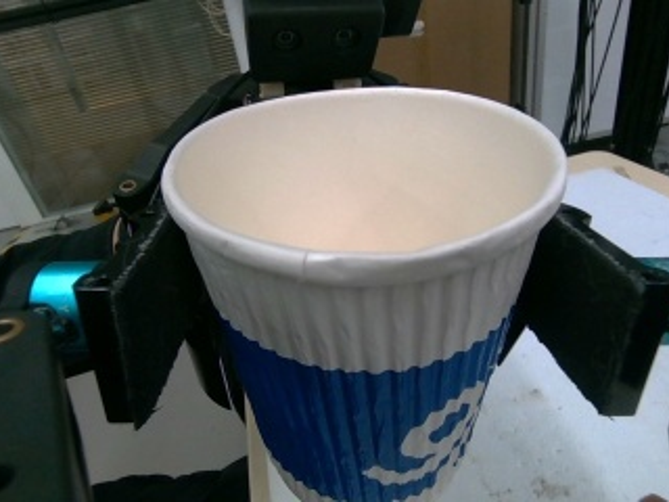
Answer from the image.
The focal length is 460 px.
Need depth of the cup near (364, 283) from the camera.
6.0 centimeters
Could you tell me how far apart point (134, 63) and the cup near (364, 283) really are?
261.8 centimeters
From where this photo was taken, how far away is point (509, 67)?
197.5 centimeters
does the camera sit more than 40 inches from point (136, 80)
yes
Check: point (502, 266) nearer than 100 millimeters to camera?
yes
